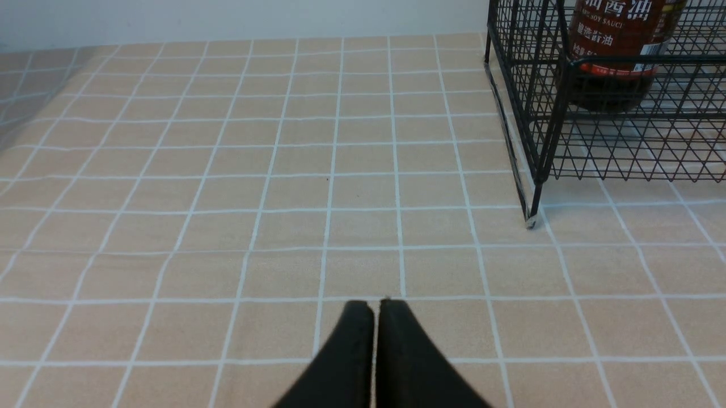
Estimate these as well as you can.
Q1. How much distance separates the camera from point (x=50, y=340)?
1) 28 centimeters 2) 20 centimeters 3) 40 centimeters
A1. 1) 28 centimeters

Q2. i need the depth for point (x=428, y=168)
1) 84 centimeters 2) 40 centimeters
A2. 2) 40 centimeters

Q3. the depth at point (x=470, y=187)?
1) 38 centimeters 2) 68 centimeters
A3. 1) 38 centimeters

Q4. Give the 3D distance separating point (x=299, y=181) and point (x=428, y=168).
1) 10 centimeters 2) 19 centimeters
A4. 1) 10 centimeters

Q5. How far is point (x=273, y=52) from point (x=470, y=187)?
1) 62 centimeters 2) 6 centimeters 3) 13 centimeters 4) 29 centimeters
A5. 4) 29 centimeters

